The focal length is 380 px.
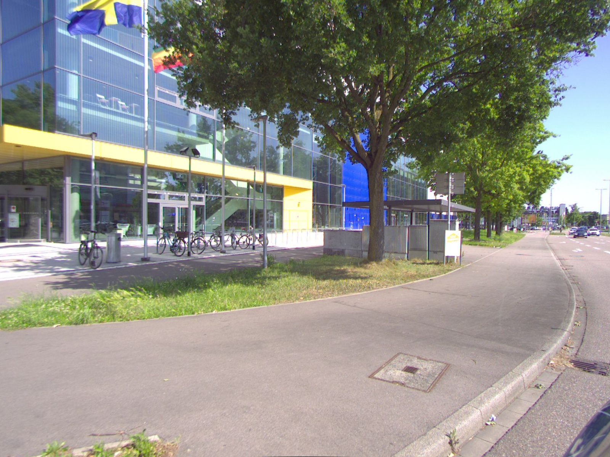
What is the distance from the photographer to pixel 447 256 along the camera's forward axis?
13625 mm

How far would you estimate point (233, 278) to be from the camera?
992 centimetres

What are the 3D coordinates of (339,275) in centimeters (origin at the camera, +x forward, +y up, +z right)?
(1004, -119, 90)

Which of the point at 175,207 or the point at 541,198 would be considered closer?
the point at 175,207

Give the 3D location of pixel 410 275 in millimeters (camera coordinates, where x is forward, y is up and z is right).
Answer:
(10092, -1202, 2815)

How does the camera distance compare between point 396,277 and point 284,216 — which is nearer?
point 396,277

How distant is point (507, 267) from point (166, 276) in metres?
11.0

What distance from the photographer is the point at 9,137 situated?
1622cm

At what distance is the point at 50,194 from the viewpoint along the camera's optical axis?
20.6 metres

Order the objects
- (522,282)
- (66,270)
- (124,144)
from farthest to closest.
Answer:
1. (124,144)
2. (66,270)
3. (522,282)

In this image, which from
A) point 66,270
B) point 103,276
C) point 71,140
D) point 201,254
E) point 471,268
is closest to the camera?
point 103,276

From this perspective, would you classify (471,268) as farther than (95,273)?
Yes

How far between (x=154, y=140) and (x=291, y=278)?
1663cm

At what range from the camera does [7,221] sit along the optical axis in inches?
774

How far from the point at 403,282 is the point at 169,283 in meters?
5.37

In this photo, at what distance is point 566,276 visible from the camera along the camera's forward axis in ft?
36.6

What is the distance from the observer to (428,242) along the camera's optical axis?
1496cm

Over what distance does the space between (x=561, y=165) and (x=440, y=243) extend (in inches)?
850

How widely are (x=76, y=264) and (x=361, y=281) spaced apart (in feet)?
30.5

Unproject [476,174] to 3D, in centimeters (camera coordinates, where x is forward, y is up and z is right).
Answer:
(3117, 426, 1418)

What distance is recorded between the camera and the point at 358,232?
16472mm

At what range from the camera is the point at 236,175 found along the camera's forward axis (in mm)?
28800

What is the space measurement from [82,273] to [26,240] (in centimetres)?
1247
